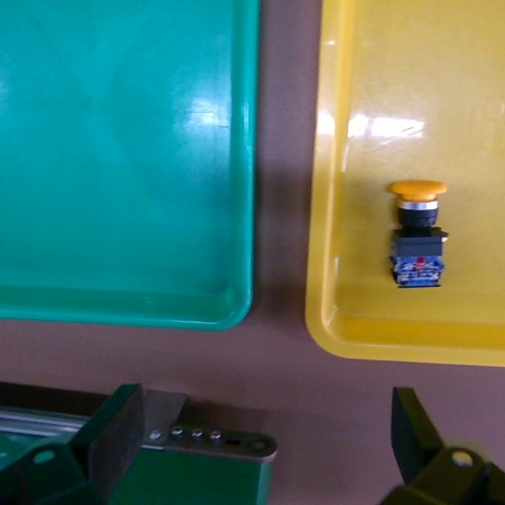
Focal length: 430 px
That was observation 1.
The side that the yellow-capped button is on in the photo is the right.
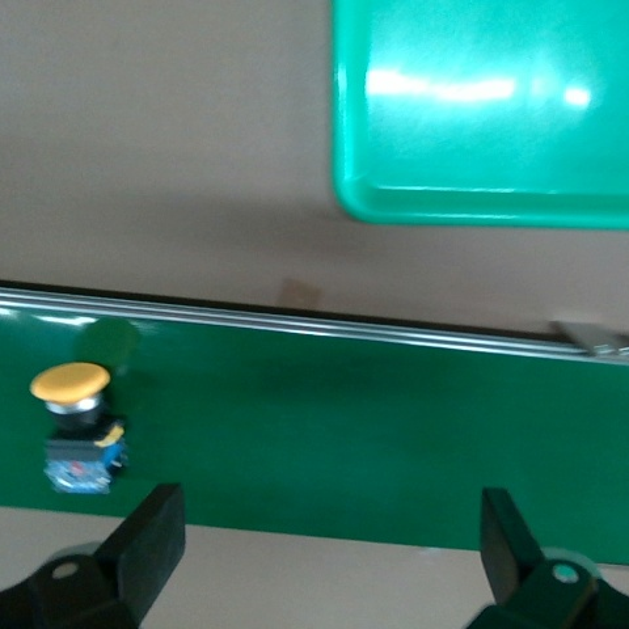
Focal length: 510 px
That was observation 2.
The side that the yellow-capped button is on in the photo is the left.
